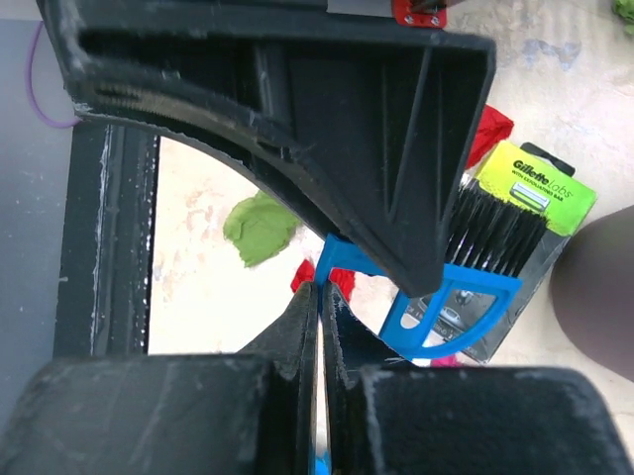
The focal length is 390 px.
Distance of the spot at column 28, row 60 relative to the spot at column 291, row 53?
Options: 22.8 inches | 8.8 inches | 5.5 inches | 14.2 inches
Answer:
22.8 inches
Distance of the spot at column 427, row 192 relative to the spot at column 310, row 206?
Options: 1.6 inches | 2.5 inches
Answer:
1.6 inches
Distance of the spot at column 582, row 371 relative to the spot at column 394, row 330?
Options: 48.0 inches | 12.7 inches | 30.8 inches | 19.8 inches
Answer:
12.7 inches
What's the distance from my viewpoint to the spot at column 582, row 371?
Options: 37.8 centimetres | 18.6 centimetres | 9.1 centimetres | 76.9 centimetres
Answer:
37.8 centimetres
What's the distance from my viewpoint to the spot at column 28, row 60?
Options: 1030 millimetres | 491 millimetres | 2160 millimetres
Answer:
491 millimetres
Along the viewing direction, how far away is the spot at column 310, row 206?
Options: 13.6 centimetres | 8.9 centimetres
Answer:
13.6 centimetres
